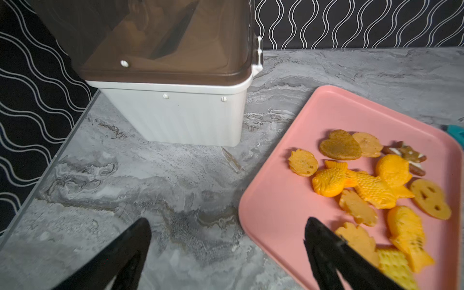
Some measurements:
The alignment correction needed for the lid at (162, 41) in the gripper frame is 54 mm to the left and 93 mm up.
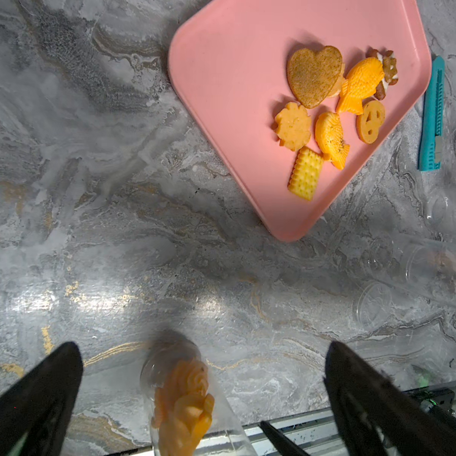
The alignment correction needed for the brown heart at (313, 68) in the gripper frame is 104 mm to the right and 95 mm up.
